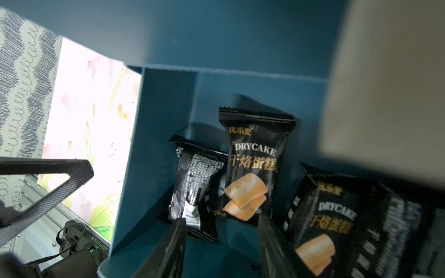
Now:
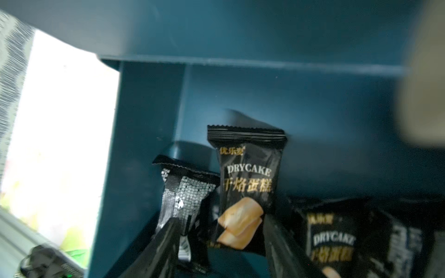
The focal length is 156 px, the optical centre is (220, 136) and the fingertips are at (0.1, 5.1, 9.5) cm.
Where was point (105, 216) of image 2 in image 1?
[128, 188]
